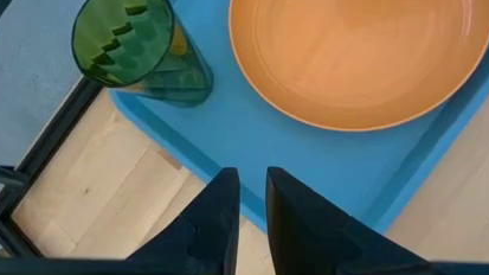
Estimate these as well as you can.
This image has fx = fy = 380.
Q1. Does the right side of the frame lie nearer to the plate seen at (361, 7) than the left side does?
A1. yes

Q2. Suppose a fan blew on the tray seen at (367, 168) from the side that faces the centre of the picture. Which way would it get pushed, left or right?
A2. right

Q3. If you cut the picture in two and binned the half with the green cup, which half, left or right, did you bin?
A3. left

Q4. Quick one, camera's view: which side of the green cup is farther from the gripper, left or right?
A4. left

